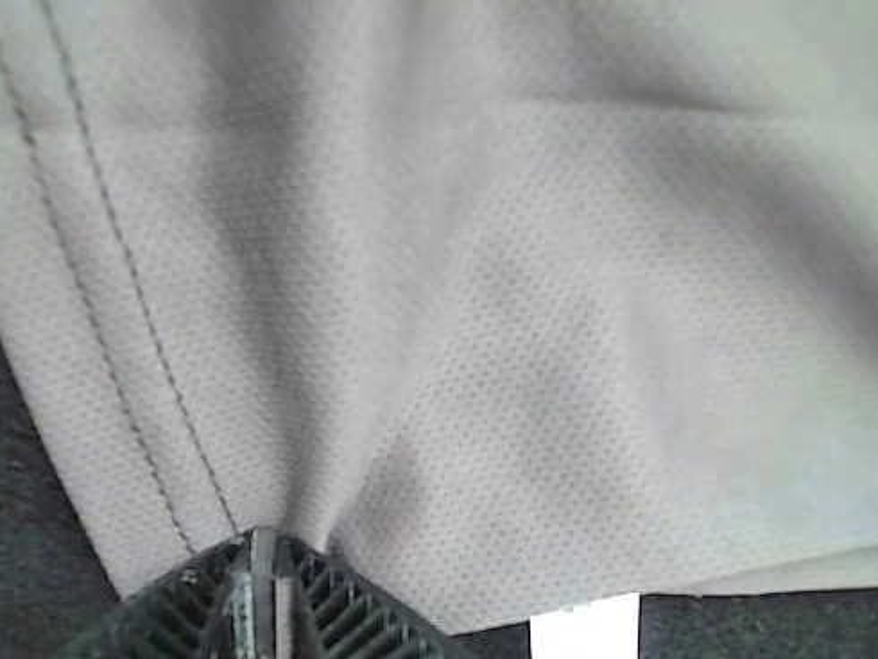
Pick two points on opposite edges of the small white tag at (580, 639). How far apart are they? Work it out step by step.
True span ≈ 2.5 cm
Opposite edges: (529, 638), (638, 641)
Apparent span = √((638 - 529)² + (641 - 638)²) = 109 px
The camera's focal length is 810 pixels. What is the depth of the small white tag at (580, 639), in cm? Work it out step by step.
Depth = focal length · true span / apparent span = 810 · 2.5 / 109 = 18.6 cm
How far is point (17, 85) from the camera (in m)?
0.137
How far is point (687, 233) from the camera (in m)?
0.162
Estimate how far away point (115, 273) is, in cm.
14.5
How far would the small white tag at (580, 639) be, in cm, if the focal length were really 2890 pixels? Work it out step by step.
Depth = focal length · true span / apparent span = 2890 · 2.5 / 109 = 66.3 cm
